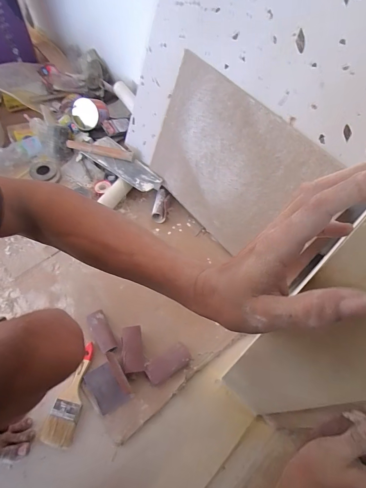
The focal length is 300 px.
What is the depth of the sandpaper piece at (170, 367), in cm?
68.1
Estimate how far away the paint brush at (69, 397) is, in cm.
66.1
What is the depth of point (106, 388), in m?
0.639
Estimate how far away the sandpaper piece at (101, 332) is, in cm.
71.8
